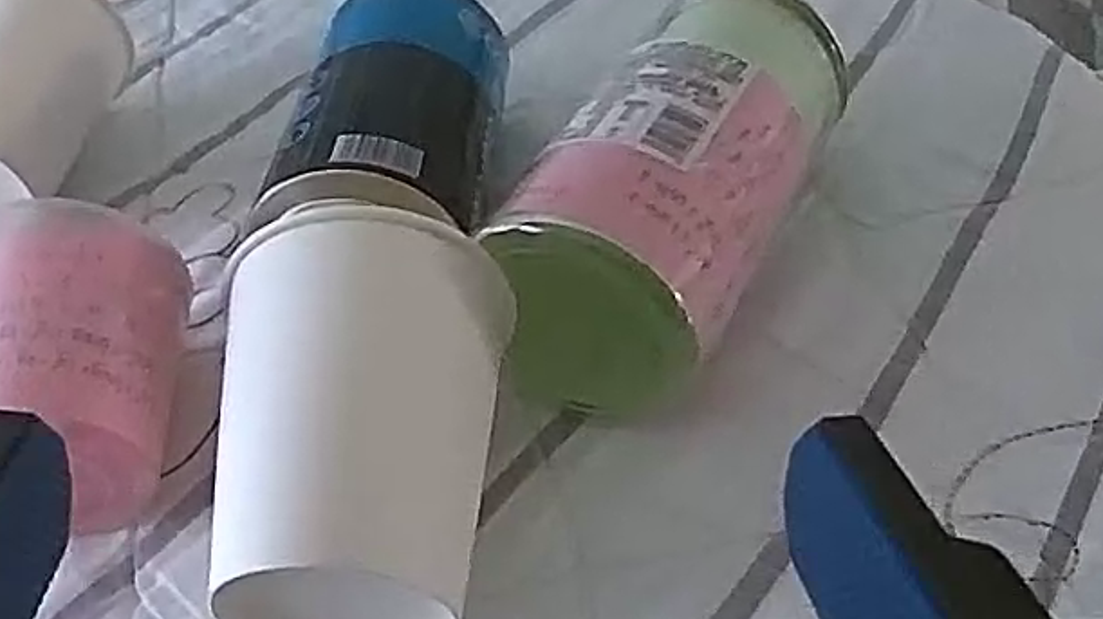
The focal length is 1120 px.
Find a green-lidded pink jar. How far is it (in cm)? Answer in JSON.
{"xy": [679, 208], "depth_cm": 25.8}
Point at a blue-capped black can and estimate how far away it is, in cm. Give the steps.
Location: (399, 91)
Edge pixels: (307, 75), (495, 121)
Size in pixels = sqrt((495 - 307)^2 + (121 - 75)^2) = 194 px
Real size ≈ 5.7 cm
Distance = focal length * real size / size in pixels = 1120 * 5.7 / 194 = 32.9 cm
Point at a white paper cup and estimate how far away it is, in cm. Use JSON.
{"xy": [354, 415], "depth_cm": 22.1}
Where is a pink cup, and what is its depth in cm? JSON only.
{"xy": [65, 343], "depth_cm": 25.2}
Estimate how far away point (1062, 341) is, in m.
0.268
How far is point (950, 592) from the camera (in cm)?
8.0
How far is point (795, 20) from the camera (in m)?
0.316
